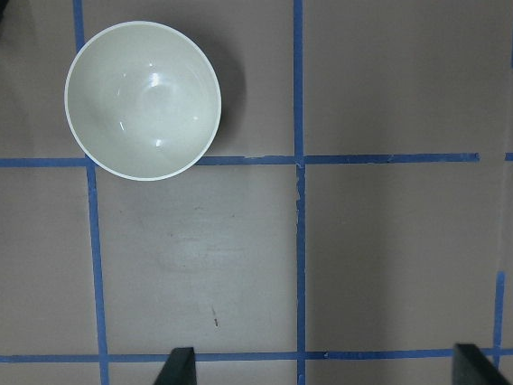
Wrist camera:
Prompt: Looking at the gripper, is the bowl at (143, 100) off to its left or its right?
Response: I'm going with left.

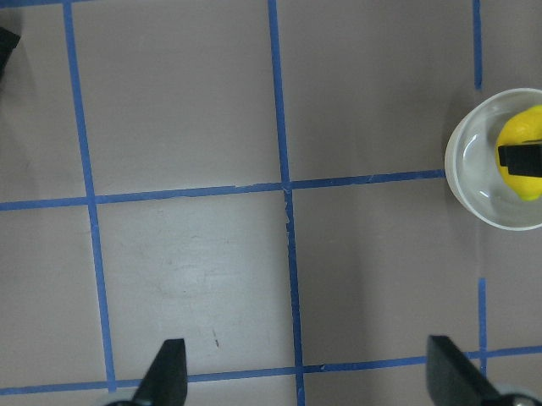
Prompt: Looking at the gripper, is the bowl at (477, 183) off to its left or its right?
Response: I'm going with right.

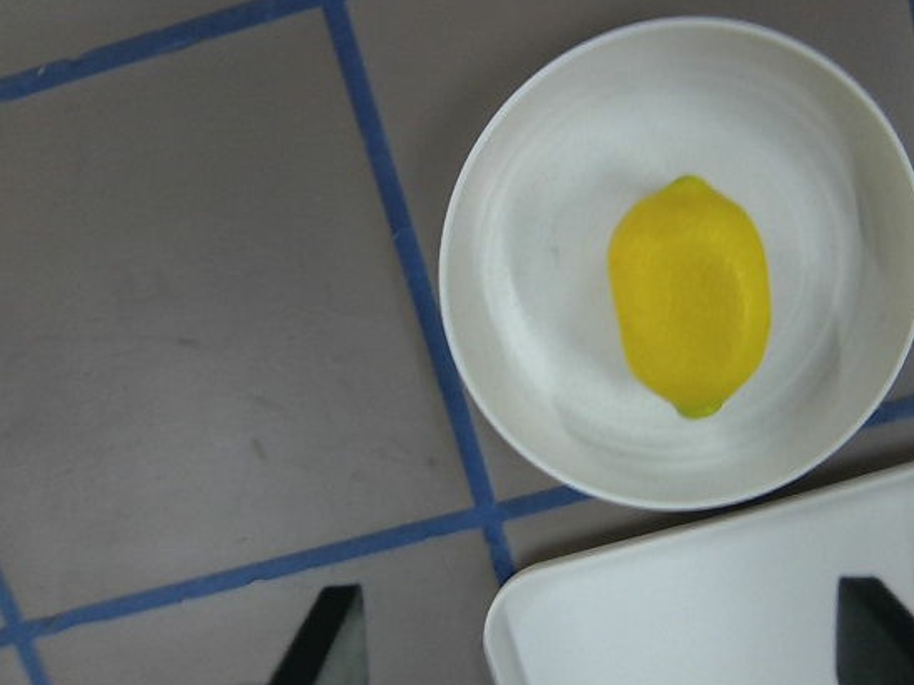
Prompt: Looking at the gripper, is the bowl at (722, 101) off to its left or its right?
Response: I'm going with right.

